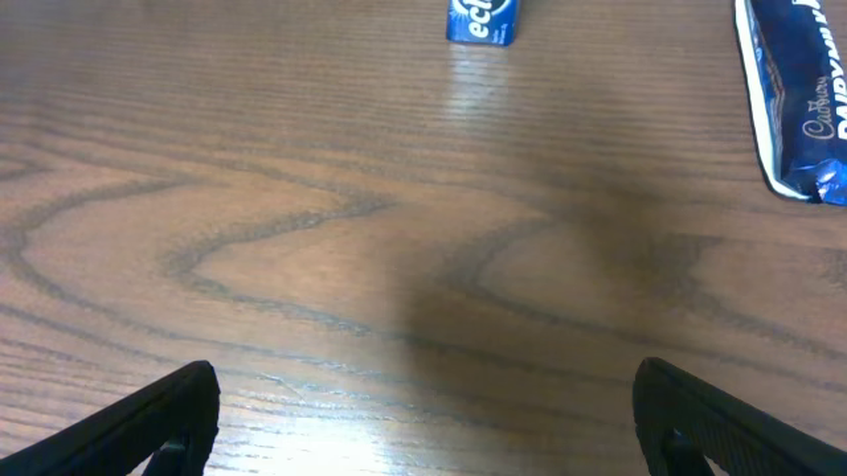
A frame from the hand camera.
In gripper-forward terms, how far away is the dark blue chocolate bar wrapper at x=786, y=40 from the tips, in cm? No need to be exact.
17 centimeters.
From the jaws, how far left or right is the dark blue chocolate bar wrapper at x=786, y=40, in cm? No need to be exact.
Right by 18 centimeters.
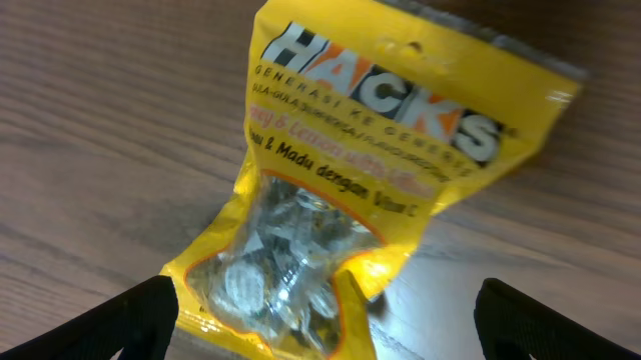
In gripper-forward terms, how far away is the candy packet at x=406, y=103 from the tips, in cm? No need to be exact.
4 centimeters.
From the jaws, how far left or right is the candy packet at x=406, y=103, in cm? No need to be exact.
Right by 3 centimeters.
